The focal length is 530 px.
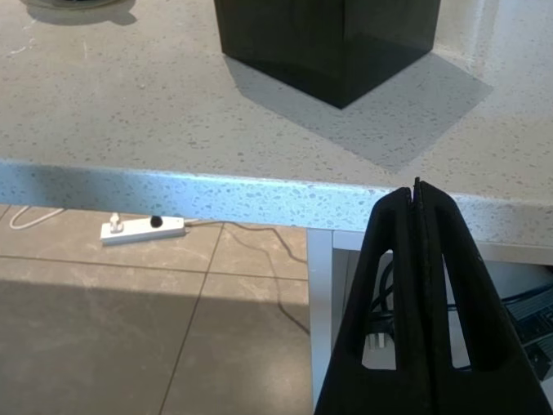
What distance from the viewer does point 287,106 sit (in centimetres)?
40.1

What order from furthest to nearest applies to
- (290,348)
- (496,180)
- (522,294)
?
(290,348) > (522,294) > (496,180)

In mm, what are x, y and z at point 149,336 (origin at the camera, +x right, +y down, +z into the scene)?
(-271, 286, 1211)

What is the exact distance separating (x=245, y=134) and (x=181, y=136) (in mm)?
43

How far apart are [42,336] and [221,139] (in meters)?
1.04

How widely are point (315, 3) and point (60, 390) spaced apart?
1.05 meters

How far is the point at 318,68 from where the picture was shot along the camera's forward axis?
1.263 ft

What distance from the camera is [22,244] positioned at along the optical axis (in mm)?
1452

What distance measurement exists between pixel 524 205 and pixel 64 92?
0.34 metres

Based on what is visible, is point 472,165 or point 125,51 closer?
point 472,165

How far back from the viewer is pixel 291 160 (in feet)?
1.16

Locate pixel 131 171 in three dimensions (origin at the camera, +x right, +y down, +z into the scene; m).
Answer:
(-0.089, -0.022, 0.353)

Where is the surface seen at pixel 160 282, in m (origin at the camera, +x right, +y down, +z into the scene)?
(-0.269, 0.180, 1.318)

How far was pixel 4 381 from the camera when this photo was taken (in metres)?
1.18

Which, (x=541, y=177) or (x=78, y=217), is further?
(x=78, y=217)

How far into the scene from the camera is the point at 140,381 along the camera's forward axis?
1136mm

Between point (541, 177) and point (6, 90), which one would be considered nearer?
point (541, 177)

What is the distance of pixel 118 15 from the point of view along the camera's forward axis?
521 mm

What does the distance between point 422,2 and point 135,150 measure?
24.1 centimetres

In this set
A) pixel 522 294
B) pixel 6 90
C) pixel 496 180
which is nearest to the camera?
pixel 496 180

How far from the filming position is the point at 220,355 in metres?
1.15

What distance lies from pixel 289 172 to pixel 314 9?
0.11 metres

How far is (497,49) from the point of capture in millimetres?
456
